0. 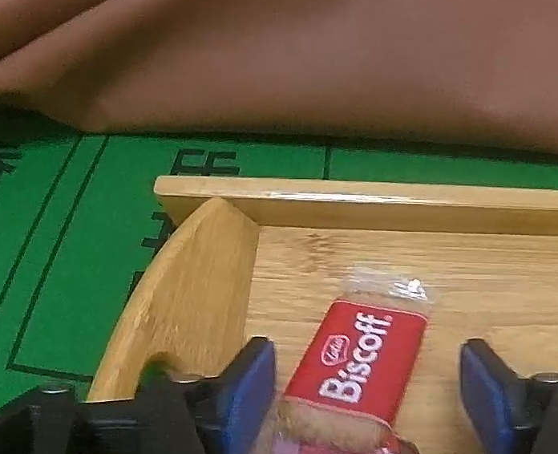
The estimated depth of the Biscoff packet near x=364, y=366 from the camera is 18 centimeters.
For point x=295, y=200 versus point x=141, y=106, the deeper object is point x=141, y=106.
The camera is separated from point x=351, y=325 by 20 centimeters.
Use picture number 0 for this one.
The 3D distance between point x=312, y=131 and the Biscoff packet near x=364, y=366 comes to 14 centimeters.
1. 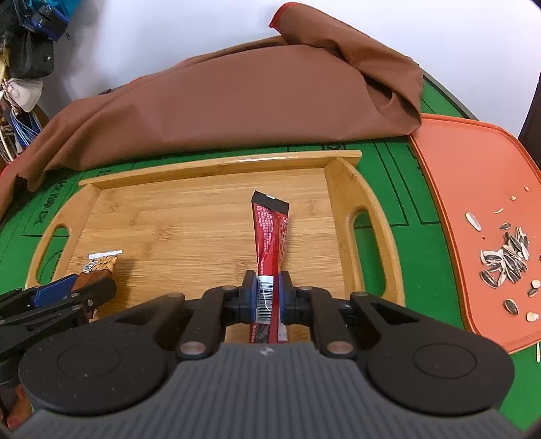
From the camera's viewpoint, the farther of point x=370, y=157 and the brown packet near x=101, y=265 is point x=370, y=157.
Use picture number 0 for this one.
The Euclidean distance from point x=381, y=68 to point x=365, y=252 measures 9 centimeters.
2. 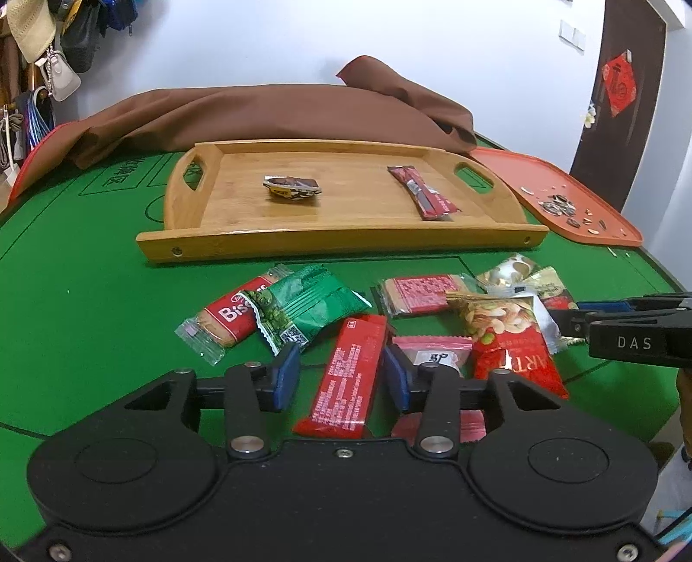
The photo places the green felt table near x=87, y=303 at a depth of 18 centimeters.
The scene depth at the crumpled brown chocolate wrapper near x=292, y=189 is 29 centimeters.
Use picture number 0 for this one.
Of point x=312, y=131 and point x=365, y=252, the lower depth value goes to point x=365, y=252.
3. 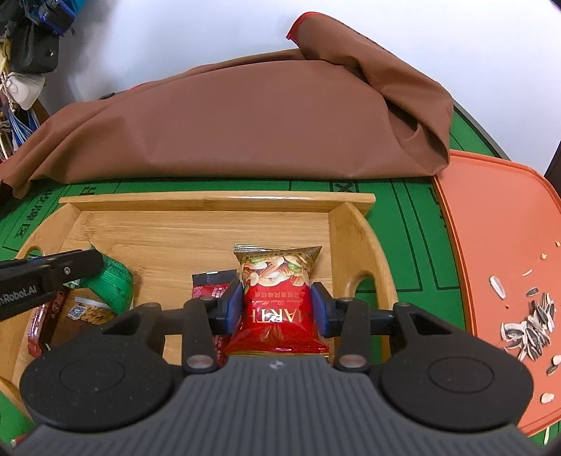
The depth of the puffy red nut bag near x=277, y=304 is 13 centimeters.
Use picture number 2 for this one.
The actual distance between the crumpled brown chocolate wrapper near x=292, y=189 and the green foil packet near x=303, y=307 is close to 15 centimeters.
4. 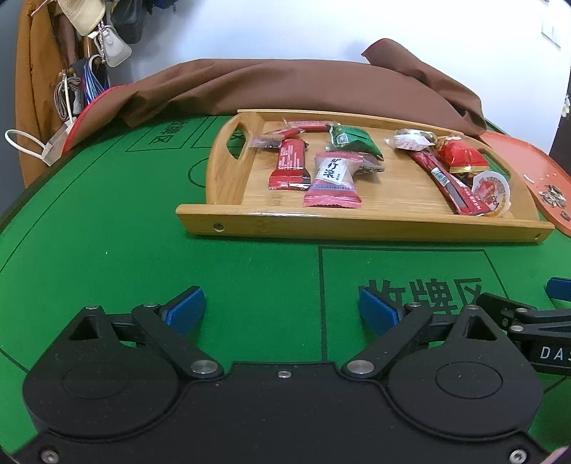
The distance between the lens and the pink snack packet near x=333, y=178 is 21 centimeters.
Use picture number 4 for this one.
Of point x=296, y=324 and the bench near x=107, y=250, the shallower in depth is point x=296, y=324.
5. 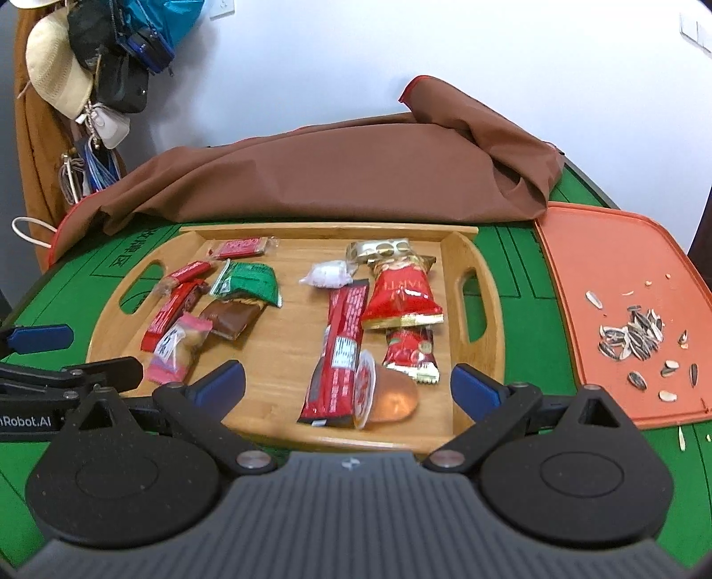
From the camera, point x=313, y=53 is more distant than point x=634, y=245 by 41 centimeters.
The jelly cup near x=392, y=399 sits 19 centimeters from the camera.
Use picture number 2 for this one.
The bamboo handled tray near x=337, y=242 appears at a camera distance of 25 centimeters.
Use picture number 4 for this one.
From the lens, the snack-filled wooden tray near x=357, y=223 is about 19 centimeters away.
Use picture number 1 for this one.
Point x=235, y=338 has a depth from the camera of 16 centimeters.
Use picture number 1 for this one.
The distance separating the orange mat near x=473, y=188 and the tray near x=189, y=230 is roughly 34 centimeters.
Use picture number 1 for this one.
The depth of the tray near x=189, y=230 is 24 centimeters.
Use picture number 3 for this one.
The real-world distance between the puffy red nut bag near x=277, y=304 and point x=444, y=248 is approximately 18 centimeters.
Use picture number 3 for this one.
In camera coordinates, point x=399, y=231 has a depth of 23 centimeters.
